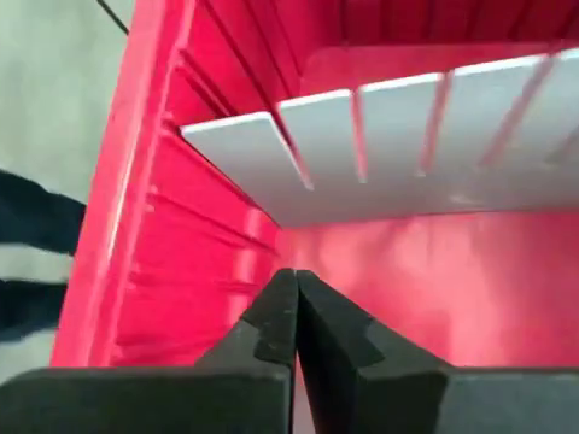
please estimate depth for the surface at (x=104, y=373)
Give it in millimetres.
about 34 mm
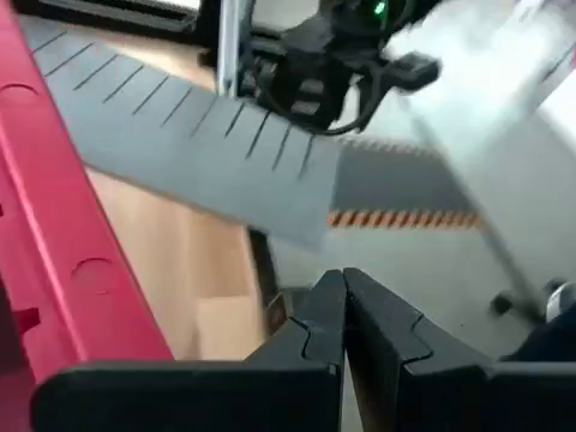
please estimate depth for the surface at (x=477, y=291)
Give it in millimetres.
about 1333 mm
